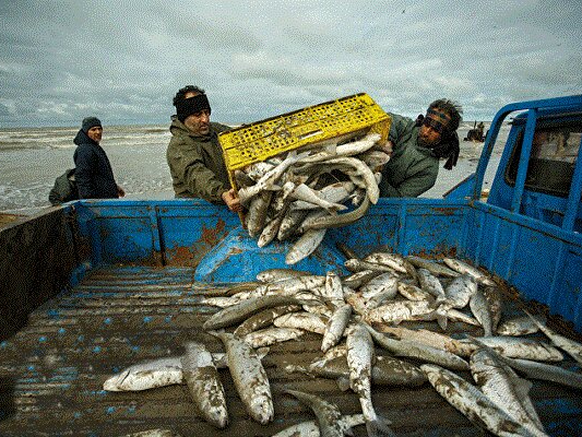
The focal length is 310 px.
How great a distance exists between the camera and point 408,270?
3.70 m

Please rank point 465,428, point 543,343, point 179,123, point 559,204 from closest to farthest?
1. point 465,428
2. point 543,343
3. point 559,204
4. point 179,123

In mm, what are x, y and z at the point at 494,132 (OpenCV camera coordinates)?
(2577, -1088, 3869)

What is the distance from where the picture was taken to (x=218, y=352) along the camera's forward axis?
2.60m

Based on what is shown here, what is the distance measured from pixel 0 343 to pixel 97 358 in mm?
884

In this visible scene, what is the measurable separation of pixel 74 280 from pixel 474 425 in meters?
4.04

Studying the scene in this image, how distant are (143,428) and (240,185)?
81.8 inches

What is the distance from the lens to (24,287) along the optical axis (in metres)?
2.89

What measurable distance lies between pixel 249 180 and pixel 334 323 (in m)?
1.57

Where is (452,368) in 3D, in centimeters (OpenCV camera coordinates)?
(125, 116, 236)

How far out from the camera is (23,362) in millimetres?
2464

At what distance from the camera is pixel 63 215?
139 inches

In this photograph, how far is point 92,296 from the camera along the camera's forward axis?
335 cm

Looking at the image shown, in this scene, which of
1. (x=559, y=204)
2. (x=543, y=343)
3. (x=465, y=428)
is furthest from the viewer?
(x=559, y=204)

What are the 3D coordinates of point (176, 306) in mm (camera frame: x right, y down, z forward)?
(-1175, 902, 3198)

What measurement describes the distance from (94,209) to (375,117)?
137 inches

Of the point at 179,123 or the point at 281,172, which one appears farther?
the point at 179,123

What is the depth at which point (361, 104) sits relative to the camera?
3.43 m

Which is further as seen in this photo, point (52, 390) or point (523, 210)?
point (523, 210)

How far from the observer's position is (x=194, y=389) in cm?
213

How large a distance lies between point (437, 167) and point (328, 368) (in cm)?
338

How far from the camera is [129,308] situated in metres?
3.14
